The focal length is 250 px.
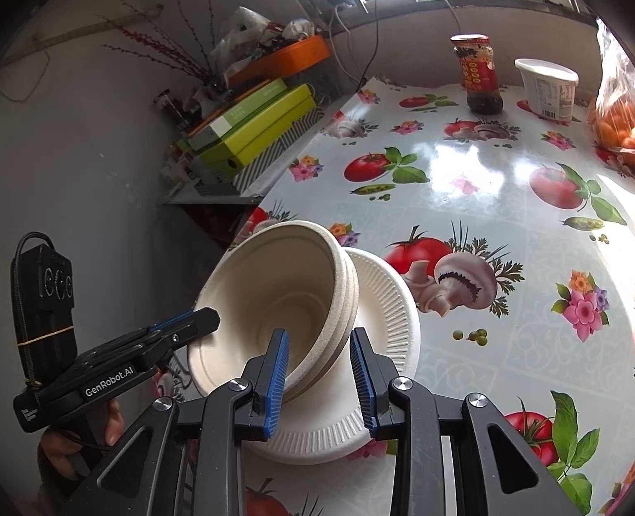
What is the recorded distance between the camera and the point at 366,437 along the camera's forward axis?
11.0cm

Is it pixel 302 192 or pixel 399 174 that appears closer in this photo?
pixel 399 174

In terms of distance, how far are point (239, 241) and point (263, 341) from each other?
188mm

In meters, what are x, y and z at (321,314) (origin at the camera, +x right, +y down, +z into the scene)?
(0.003, 0.039, 0.172)

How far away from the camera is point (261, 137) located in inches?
18.88

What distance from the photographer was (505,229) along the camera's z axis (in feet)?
0.581

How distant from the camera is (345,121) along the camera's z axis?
427mm

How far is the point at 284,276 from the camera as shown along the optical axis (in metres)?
0.193

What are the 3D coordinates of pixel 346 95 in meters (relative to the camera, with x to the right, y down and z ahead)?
(0.087, -0.490, 0.644)

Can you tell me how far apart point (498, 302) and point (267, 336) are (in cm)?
17.8

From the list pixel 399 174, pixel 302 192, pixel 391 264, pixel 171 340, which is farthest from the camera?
pixel 302 192

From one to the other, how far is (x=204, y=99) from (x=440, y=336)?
0.986 metres

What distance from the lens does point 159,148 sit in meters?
0.832

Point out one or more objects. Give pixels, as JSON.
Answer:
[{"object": "sauce jar", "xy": [477, 74]}, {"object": "white tub", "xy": [546, 90]}]

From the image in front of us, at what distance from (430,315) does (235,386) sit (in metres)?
0.146

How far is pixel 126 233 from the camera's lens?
2.623ft

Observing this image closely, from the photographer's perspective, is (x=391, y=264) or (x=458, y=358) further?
(x=391, y=264)

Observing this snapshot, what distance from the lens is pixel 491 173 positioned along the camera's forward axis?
22.1 centimetres
